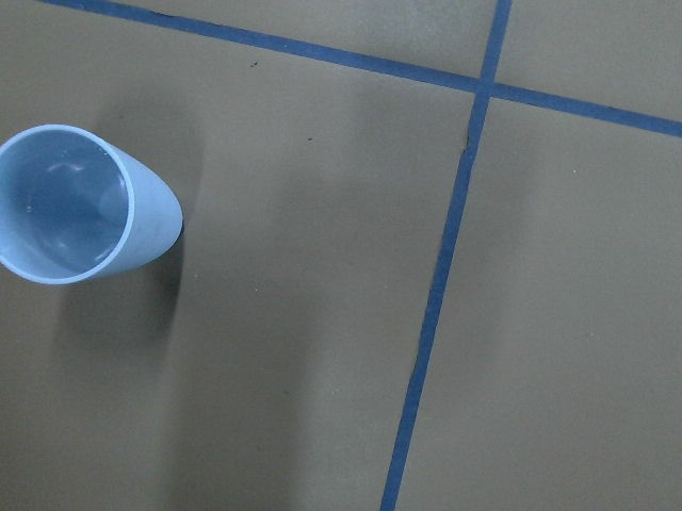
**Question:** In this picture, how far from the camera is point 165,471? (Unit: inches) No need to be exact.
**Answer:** 13

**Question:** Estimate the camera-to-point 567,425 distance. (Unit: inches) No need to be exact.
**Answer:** 13

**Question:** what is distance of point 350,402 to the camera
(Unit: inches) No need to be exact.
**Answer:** 13

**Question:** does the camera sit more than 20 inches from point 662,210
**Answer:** No

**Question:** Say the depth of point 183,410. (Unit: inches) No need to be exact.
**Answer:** 13

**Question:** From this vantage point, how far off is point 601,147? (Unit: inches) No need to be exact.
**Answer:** 13

